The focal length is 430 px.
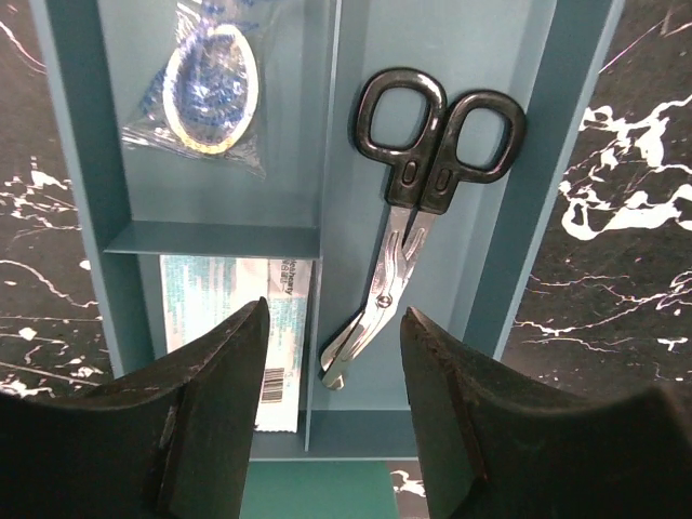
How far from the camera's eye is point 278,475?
21.6 cm

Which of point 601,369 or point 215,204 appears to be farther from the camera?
point 601,369

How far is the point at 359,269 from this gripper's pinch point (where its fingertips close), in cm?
3.9

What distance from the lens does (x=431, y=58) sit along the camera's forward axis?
0.144 meters

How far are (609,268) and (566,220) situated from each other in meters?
0.037

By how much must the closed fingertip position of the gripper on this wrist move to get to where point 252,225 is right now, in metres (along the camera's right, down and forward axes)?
(-0.032, -0.034, 0.020)

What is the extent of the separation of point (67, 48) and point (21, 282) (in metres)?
0.105

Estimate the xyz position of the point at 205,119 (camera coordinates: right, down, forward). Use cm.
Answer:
(-4.2, -4.5, 13.3)

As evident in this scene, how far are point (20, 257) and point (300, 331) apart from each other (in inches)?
4.63

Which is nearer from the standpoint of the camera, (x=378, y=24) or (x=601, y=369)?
(x=378, y=24)

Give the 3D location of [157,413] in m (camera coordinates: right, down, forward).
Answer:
(-0.027, 0.022, 0.062)

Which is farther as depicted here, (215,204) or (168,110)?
(215,204)

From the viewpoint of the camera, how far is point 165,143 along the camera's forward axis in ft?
0.494

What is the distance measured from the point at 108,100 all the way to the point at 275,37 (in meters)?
0.059

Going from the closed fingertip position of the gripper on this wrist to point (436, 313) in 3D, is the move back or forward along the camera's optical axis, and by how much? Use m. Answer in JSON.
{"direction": "forward", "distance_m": 0.048}

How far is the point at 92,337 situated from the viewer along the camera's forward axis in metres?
0.190

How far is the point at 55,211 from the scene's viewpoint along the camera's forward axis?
161 millimetres

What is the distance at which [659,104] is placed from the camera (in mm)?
158

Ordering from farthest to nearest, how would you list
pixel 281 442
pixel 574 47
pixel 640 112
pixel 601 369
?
pixel 601 369
pixel 281 442
pixel 640 112
pixel 574 47

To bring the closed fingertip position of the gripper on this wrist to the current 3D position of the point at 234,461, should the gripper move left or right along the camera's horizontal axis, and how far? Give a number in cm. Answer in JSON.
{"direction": "left", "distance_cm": 2.4}

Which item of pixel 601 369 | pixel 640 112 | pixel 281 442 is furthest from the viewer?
pixel 601 369

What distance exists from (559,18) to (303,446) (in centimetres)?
20.2

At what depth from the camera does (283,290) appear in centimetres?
17.9

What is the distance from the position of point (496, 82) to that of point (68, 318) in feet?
0.653

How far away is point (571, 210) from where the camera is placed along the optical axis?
17.7 centimetres

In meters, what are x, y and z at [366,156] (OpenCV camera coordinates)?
(0.010, -0.039, 0.154)

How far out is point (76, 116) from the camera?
0.125 metres
